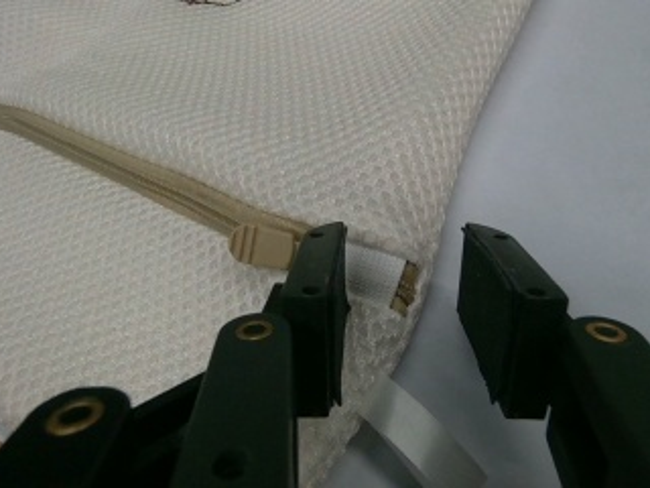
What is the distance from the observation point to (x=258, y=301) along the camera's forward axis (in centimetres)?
10.9

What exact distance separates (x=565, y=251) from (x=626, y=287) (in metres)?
0.02

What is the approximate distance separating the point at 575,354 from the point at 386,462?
5.4 cm

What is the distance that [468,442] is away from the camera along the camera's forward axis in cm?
10.4

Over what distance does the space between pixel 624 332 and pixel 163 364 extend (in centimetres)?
9.6

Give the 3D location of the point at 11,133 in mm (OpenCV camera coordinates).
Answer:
(-123, -44, 185)

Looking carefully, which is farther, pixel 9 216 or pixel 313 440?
pixel 9 216

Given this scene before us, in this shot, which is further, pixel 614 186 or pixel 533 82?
pixel 533 82

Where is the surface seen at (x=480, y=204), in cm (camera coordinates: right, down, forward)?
(4.4, -1.1, 12.2)

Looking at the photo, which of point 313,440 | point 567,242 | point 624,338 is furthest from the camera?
point 567,242

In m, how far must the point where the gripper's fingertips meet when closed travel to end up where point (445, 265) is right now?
0.01

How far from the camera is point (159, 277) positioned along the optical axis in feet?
0.41

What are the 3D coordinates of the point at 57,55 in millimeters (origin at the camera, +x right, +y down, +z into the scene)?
(-117, -83, 205)

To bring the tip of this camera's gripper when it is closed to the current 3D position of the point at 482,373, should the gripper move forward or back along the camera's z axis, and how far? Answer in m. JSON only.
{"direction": "back", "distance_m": 0.026}

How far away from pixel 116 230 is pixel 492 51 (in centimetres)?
13.3

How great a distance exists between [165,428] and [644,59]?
0.18 m

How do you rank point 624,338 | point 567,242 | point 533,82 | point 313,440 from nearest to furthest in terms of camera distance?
point 624,338, point 313,440, point 567,242, point 533,82

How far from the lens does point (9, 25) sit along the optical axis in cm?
21.2

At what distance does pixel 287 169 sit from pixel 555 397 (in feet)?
0.28

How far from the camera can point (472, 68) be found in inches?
5.25

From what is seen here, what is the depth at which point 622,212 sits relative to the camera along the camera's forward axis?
0.12m

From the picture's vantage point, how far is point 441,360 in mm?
105

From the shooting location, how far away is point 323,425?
0.299ft

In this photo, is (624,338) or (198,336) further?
(198,336)

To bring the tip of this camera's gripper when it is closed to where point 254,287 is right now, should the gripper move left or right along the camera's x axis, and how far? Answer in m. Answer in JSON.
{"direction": "left", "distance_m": 0.036}

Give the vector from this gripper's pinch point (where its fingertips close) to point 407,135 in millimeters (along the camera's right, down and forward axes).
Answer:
(3, -35, 5)

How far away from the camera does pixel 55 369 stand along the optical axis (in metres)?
0.11
